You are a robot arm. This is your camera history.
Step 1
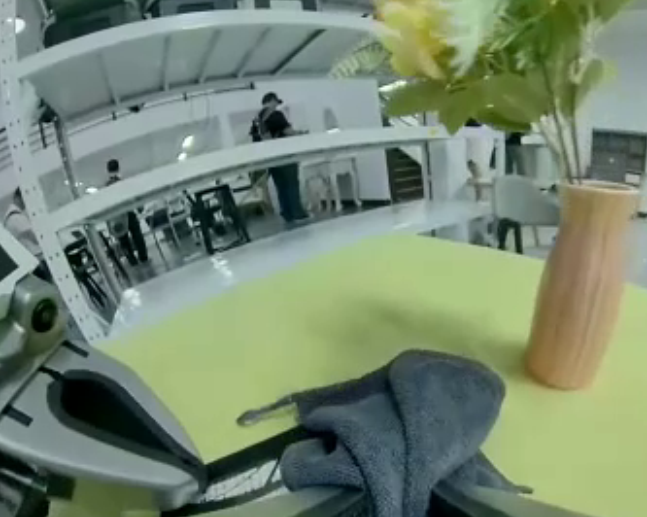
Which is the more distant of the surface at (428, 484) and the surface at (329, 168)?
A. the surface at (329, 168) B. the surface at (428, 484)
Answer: A.
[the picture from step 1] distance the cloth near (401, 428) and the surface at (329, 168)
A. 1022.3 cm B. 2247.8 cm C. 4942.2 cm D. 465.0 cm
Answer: D.
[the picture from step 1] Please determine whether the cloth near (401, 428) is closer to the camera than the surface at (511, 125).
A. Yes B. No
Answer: A.
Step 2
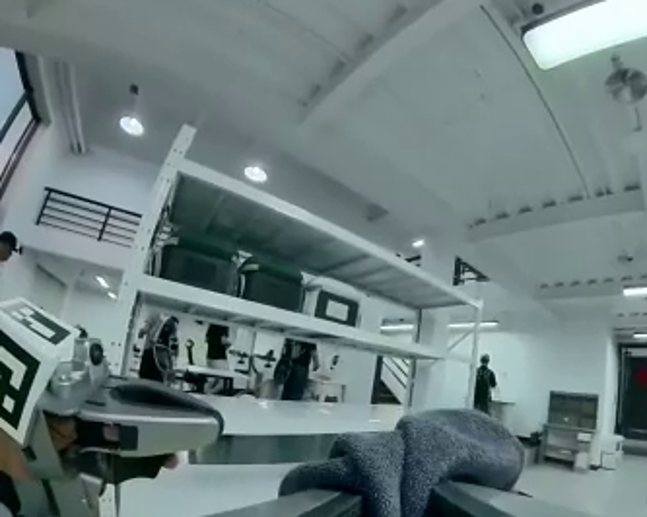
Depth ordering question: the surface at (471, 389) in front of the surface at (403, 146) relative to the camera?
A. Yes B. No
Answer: A.
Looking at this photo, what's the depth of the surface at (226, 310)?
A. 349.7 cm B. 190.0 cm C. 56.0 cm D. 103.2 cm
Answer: D.
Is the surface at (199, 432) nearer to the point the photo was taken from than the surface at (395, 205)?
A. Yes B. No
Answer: A.
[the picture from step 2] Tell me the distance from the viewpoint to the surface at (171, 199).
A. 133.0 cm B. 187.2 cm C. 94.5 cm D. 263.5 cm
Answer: A.
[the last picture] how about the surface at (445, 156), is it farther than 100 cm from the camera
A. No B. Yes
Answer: B.
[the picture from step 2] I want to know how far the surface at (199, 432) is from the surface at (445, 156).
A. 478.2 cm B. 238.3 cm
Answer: B.
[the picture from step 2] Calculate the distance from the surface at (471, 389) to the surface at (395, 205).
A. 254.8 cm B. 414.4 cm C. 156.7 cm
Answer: C.
